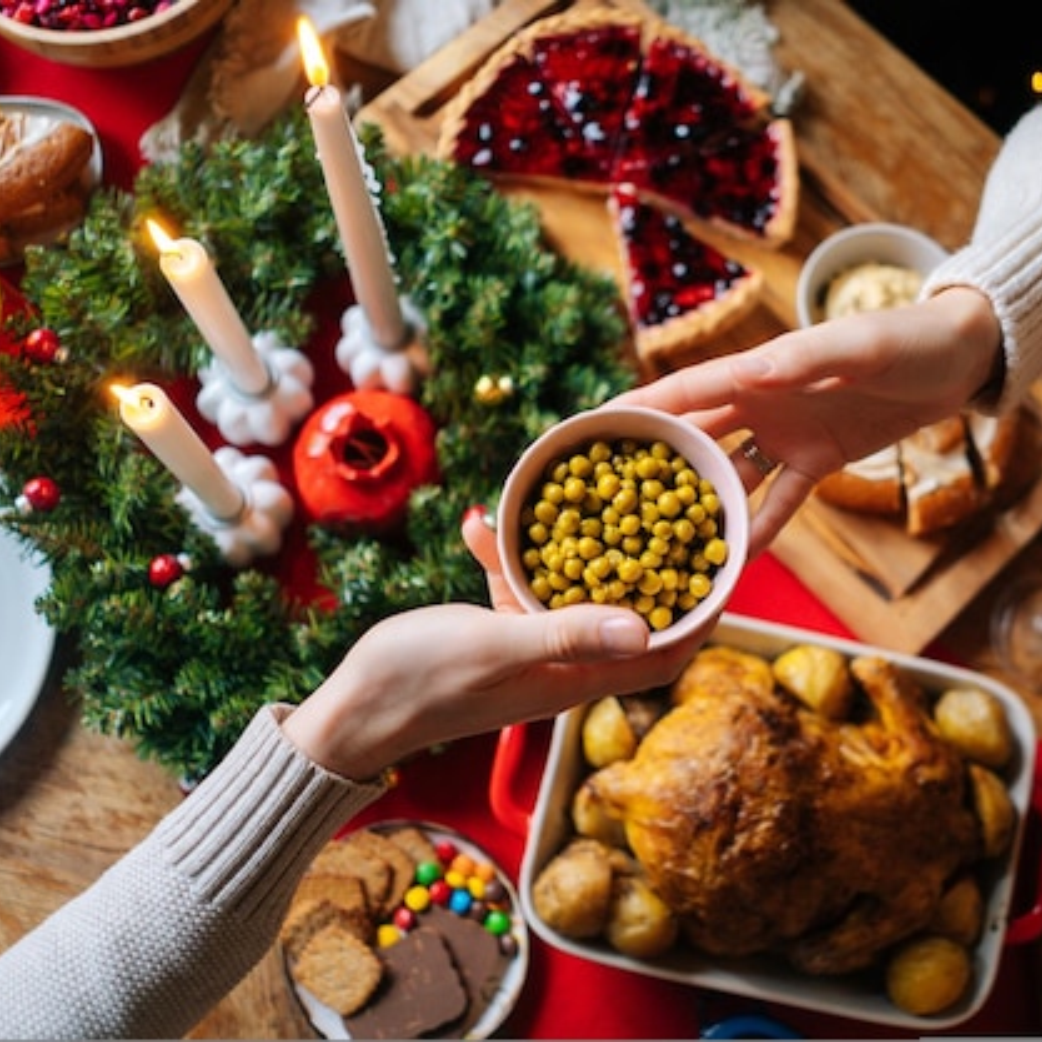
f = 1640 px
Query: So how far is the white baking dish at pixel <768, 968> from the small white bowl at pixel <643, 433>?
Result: 0.371 m.
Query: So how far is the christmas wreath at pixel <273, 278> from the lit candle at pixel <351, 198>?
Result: 0.144 m.
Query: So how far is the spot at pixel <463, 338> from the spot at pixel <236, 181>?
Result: 0.178 m.
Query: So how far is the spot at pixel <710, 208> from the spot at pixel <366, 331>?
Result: 0.265 m.
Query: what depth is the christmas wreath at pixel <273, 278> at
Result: 1.043 m.
